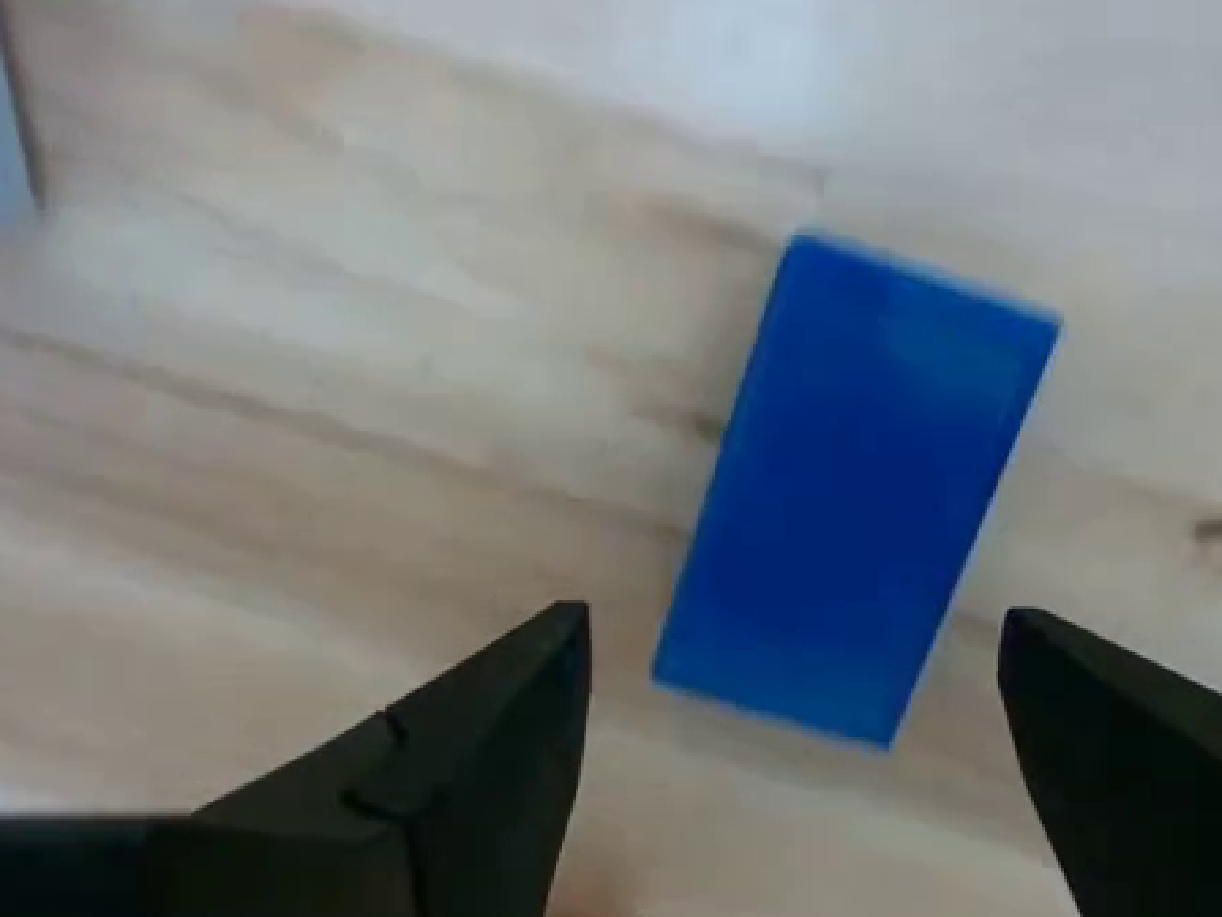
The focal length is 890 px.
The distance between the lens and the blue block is 11 cm.
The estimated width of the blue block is 3 cm.
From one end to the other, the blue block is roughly 6 cm.
